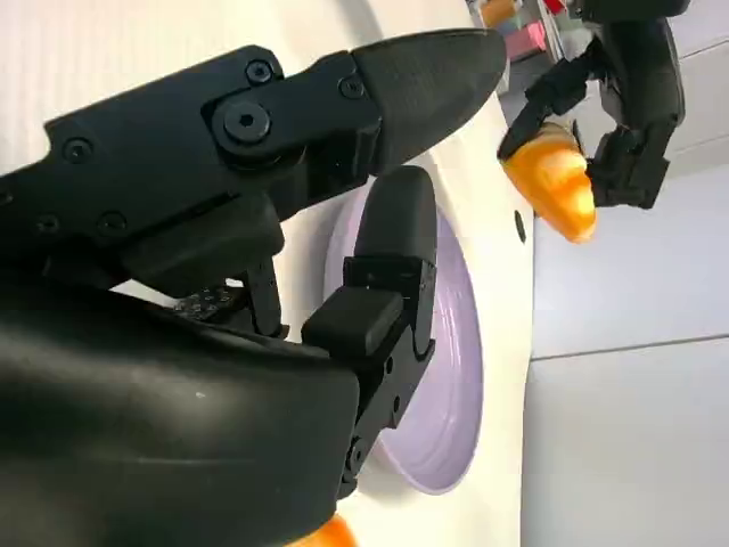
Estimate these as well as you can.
Question: What's the range from the camera to the surface at 341,250? Reply in plain English.
Answer: It's about 25.9 cm away.

Question: Tell me the distance between the camera and the surface at 547,164. Reply in plain English.
Answer: Its depth is about 33.9 cm.

Question: how far away is the surface at 341,250 from the surface at 547,164
Reply in plain English.
Answer: Estimated: 18.6 cm.

